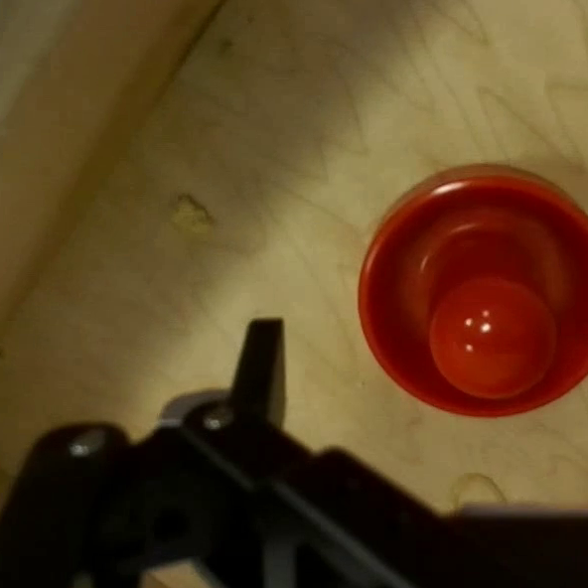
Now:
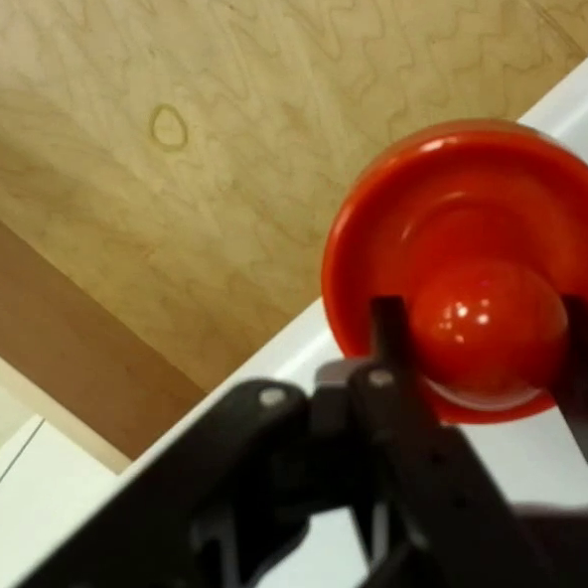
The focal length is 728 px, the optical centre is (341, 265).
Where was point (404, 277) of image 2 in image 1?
moved
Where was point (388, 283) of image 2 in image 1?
moved
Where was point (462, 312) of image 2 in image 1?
moved
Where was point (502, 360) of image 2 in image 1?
moved
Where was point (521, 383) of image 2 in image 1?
moved
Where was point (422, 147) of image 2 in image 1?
moved
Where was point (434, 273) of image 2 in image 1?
moved
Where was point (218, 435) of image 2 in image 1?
on the gripper
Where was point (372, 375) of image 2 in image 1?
on the gripper
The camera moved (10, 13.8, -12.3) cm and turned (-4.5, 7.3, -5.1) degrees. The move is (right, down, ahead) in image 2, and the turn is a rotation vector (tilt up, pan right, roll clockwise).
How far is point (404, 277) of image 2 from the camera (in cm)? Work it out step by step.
Match in image 1: it moved, so can't triangulate
Depth by eye ≈ 17.8 cm
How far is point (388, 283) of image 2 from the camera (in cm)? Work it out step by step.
Match in image 1: it moved, so can't triangulate
Depth by eye ≈ 18.0 cm
